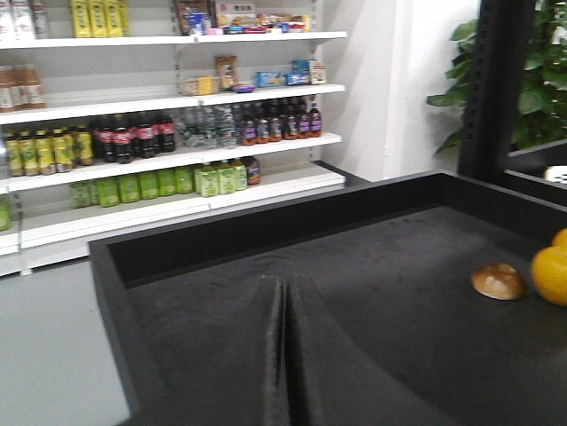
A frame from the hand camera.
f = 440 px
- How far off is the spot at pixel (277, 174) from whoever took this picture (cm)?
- About 282.8 cm.
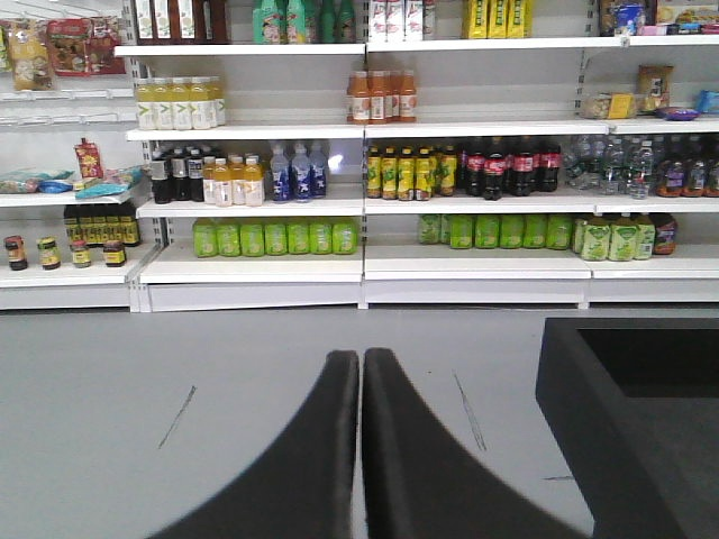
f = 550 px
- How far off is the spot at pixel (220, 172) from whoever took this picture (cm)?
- About 211.7 cm.
